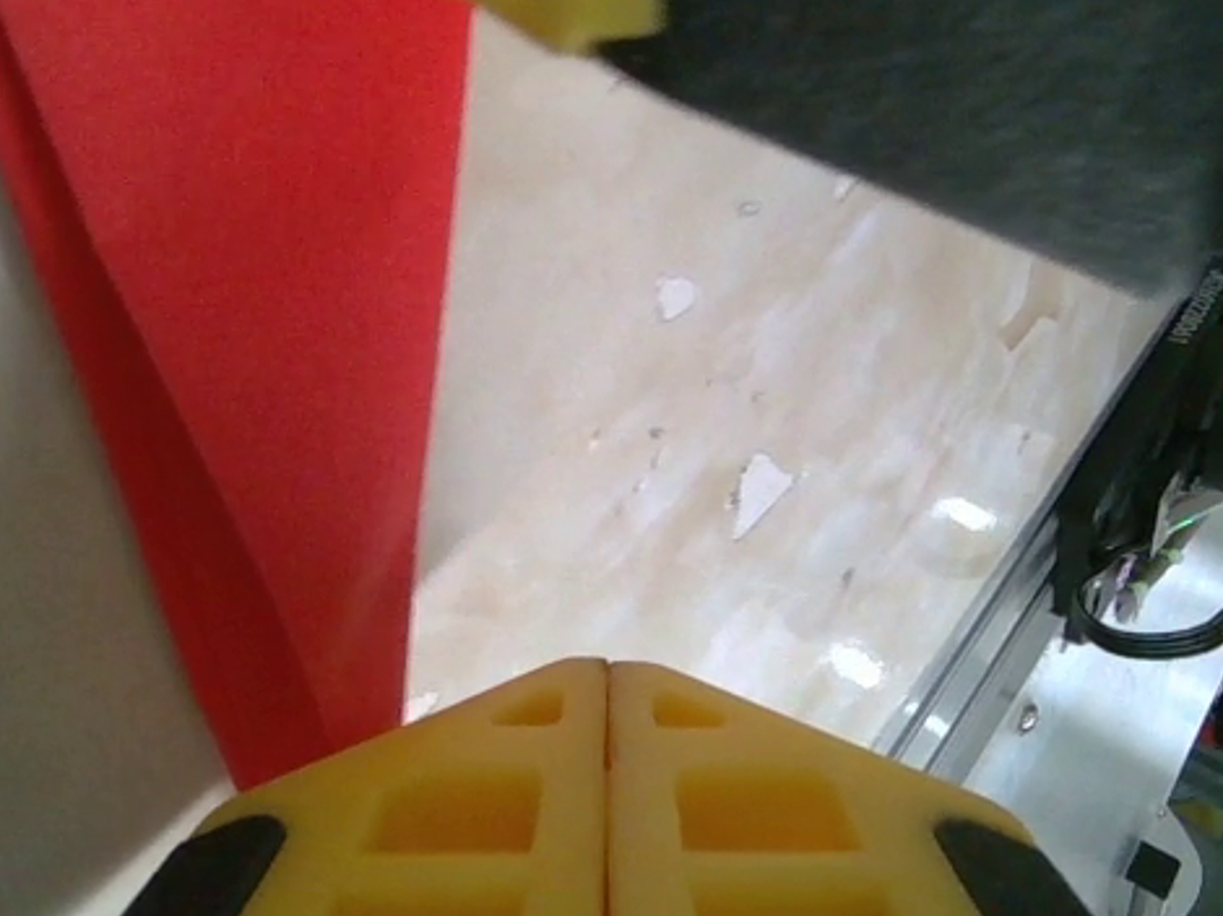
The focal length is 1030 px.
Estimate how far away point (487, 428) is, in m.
0.11
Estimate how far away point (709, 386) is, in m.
0.14
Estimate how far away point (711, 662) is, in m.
0.16
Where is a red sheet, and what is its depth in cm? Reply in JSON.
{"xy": [214, 89], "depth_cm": 7.3}
